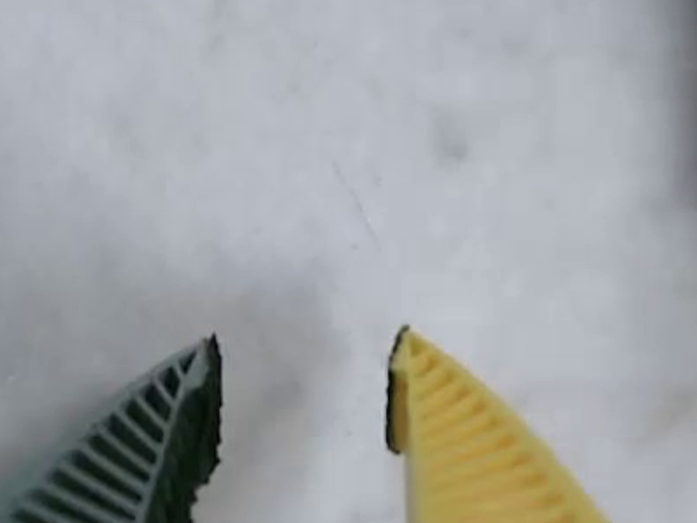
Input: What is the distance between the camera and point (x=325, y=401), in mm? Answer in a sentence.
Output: Point (x=325, y=401) appears at a camera distance of 153 mm.
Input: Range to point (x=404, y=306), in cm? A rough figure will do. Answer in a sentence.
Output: Point (x=404, y=306) is at a depth of 16 cm.
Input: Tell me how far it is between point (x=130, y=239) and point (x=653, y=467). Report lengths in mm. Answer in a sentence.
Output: From point (x=130, y=239) to point (x=653, y=467) it is 108 mm.
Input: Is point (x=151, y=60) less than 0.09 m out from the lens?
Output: No
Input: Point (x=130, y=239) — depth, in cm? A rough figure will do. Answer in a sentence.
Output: In this image, the depth of point (x=130, y=239) is roughly 15 cm.
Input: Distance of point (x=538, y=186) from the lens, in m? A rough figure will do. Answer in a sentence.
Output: The distance between the lens and point (x=538, y=186) is 0.16 m.
